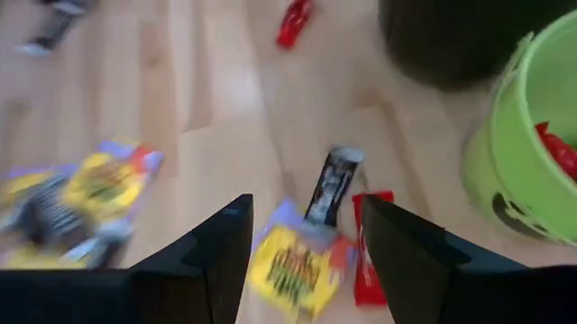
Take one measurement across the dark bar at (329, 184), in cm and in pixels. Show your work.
True size ≈ 2.8 cm
Opposite edges: (318, 180), (347, 191)
Size in pixels = √((347 − 318)² + (191 − 180)²) = 31 px
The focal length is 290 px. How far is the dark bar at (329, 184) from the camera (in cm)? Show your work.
Depth = focal length × true size / size in pixels = 290 × 2.8 / 31 = 26.2 cm
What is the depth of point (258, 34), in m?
0.34
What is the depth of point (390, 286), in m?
0.09
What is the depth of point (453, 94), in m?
0.28
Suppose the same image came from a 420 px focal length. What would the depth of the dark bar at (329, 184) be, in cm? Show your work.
Depth = focal length × true size / size in pixels = 420 × 2.8 / 31 = 37.9 cm
